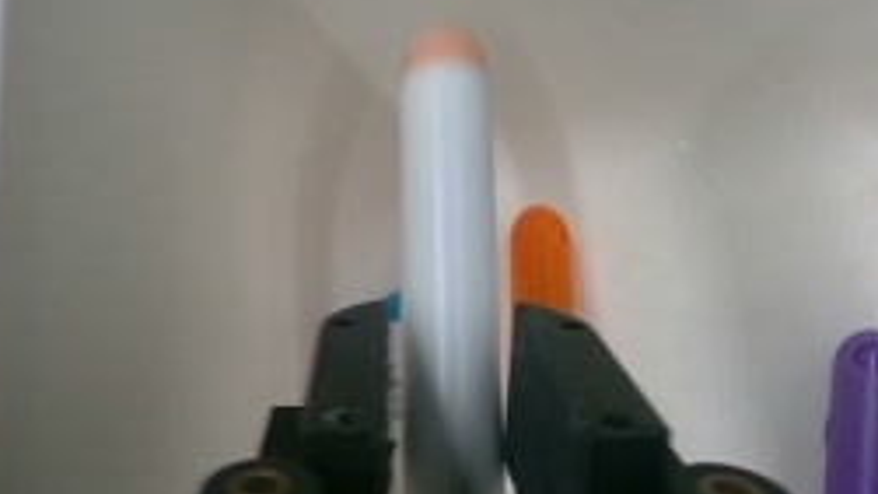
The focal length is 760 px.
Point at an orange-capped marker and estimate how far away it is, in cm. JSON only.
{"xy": [543, 261], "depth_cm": 18.9}
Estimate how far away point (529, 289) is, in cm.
18.7
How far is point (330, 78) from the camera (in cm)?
16.1
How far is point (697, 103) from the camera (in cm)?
19.2
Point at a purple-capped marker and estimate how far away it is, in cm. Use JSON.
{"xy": [869, 429], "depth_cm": 16.7}
